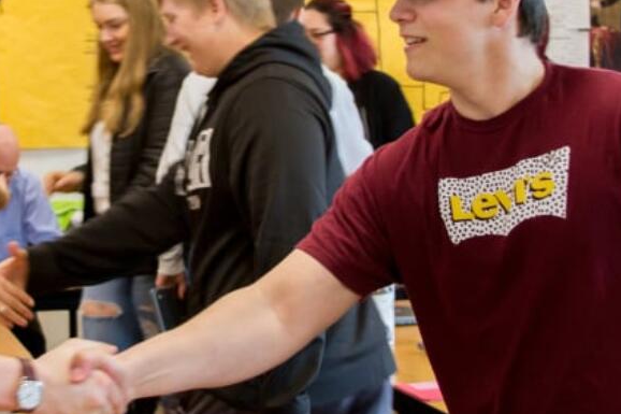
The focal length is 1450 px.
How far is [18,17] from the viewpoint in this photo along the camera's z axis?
20.7ft

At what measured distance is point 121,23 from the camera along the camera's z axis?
4.25 m

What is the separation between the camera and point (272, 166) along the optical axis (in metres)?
2.67

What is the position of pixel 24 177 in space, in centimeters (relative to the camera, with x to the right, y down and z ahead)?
(-116, -12, 582)

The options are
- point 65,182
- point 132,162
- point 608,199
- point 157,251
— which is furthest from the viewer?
point 65,182

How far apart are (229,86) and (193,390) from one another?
61 centimetres

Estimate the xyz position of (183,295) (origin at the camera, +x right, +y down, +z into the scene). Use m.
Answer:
(-0.31, 0.22, 3.54)

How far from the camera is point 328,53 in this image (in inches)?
212

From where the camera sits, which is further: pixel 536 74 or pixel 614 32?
pixel 614 32

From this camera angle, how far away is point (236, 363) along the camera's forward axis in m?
2.19

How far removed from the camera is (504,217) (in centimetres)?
185

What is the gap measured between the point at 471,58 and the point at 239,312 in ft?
1.81

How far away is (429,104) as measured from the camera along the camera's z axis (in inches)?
272

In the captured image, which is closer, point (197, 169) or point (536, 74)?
point (536, 74)

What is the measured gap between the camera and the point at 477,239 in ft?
6.15

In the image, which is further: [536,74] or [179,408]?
[179,408]

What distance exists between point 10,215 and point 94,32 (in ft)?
3.39

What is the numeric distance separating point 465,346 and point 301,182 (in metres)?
0.81

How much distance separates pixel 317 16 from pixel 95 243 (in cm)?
215

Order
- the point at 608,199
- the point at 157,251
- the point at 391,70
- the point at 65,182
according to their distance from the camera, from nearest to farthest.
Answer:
1. the point at 608,199
2. the point at 157,251
3. the point at 65,182
4. the point at 391,70

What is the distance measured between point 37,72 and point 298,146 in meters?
3.89

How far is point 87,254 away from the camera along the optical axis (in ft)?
11.0

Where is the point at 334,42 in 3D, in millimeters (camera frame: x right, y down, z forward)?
(89, -610, 5389)
